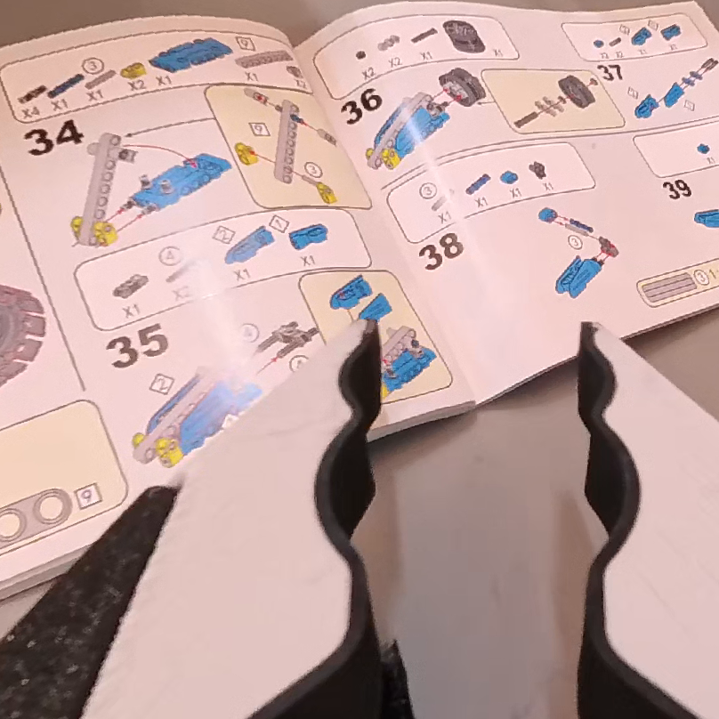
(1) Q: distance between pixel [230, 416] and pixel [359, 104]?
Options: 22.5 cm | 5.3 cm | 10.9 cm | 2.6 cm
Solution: 10.9 cm
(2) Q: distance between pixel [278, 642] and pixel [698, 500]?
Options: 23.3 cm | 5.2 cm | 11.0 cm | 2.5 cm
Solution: 5.2 cm
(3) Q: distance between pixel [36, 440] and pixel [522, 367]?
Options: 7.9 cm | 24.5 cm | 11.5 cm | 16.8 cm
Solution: 11.5 cm
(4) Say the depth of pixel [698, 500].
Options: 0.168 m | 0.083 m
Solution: 0.083 m
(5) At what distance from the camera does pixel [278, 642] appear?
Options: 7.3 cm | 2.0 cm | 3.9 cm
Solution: 7.3 cm
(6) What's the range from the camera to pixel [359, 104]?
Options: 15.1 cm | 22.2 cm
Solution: 22.2 cm
